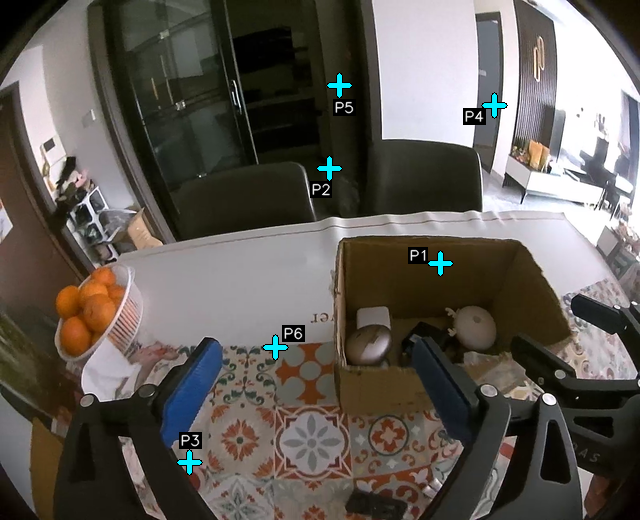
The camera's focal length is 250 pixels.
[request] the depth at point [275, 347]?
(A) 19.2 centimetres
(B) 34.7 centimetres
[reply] B
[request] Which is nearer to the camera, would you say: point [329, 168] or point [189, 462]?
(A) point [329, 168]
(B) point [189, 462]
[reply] B
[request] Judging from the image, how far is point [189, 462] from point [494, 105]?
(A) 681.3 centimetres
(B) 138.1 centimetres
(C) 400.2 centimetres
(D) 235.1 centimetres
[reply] C
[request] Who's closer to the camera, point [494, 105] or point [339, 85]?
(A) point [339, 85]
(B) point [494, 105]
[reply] A
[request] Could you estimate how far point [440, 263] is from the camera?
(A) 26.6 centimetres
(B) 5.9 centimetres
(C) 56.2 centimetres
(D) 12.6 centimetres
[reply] A
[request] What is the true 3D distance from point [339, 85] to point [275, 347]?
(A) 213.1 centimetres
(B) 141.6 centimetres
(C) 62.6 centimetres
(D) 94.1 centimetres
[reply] B
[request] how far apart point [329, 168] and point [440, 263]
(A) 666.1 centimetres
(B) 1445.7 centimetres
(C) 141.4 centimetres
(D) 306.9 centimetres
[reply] C
